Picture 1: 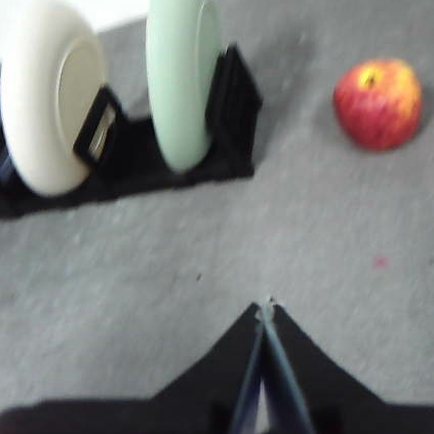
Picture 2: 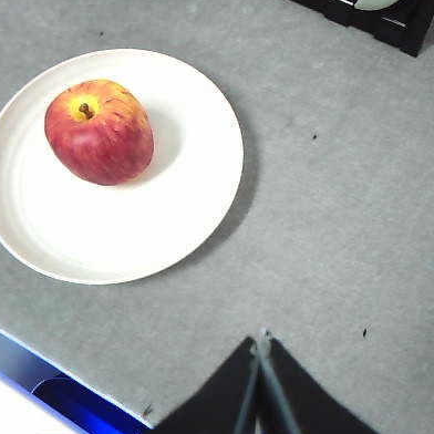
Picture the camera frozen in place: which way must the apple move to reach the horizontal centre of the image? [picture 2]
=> right
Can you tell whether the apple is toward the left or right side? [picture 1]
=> right
